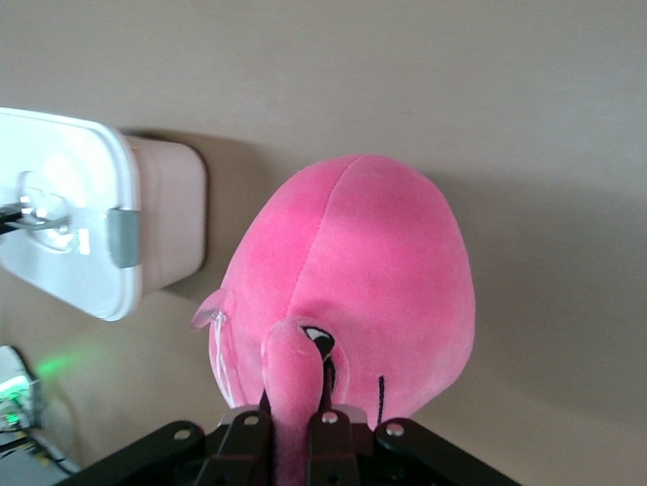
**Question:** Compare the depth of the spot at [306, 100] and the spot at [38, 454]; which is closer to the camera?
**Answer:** the spot at [306, 100]

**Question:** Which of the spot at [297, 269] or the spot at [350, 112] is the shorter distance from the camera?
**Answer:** the spot at [297, 269]

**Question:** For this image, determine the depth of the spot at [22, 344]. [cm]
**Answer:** 98.3 centimeters

